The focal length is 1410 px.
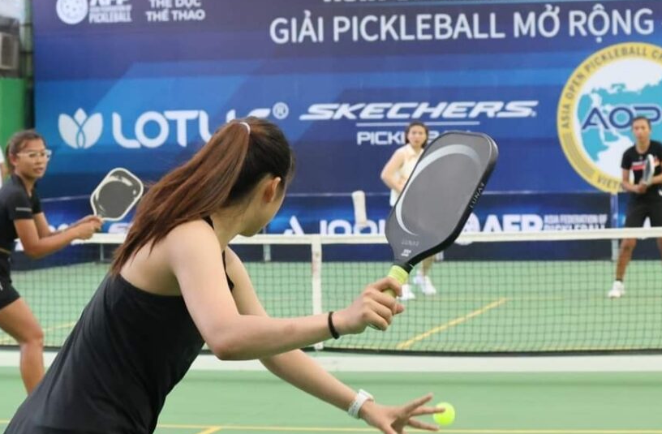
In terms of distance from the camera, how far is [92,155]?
2030cm

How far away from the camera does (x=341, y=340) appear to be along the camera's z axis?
36.0ft

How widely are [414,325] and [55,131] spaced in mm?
9933

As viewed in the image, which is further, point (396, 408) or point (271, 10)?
point (271, 10)

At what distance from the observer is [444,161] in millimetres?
3287

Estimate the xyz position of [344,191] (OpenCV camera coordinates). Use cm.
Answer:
(19, -36, 1962)

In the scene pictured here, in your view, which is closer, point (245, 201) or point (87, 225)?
point (245, 201)

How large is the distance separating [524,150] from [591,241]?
1.85 metres

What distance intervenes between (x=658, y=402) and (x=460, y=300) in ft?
18.6

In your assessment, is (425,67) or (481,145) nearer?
(481,145)

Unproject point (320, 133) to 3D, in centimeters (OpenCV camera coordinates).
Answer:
(-14, -116, 1963)

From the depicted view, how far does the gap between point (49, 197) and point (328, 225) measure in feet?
14.9

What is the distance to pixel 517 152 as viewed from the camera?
19.3 metres

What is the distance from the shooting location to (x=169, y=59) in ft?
65.8

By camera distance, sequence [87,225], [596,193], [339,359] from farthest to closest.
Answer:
[596,193]
[339,359]
[87,225]

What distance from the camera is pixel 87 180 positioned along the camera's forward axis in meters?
20.4

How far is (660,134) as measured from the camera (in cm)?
1910

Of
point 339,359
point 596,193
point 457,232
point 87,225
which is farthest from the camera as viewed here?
point 596,193

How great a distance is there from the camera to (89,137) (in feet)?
66.7

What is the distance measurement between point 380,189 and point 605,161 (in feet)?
10.1

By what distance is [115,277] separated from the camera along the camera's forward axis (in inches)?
124

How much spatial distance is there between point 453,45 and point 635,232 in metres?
9.83

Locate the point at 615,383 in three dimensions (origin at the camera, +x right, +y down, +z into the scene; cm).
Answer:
(182, 106, 902)
